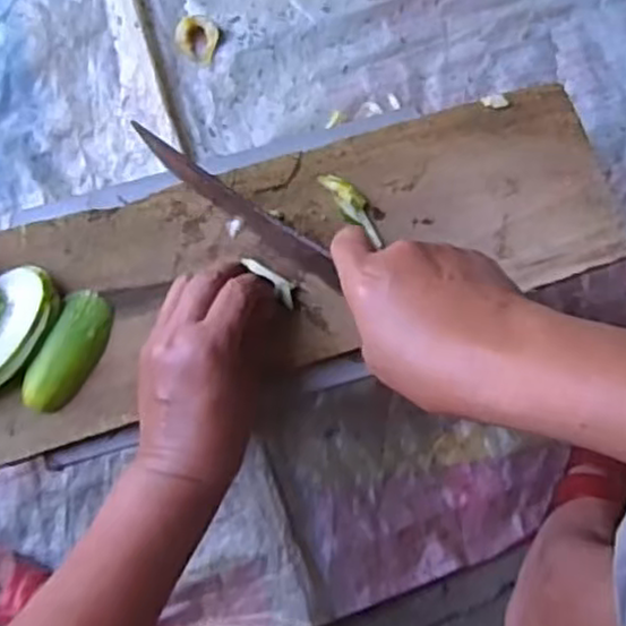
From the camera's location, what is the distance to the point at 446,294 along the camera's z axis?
14.52 inches

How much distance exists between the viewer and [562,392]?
0.323 metres

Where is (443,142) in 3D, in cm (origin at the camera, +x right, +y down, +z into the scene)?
(9.2, -12.2, 54.1)

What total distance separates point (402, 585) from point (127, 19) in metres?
0.593

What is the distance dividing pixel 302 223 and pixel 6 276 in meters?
0.199

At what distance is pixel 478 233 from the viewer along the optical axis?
531mm

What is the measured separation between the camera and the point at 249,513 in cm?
70.1

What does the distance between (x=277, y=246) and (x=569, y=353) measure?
254 mm

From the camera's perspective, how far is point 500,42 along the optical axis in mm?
770

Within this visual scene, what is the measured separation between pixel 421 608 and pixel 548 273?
0.330 metres

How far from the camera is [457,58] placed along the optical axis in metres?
0.771

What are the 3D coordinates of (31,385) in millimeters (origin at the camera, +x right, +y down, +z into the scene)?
(-179, 41, 524)

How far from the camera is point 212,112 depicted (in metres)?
0.776

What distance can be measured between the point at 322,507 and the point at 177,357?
30.3 cm

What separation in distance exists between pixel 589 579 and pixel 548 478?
11.4 cm

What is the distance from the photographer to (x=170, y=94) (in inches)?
30.62

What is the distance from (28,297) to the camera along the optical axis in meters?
0.527

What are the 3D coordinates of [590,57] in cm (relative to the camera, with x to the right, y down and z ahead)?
(28.4, -26.3, 76.8)
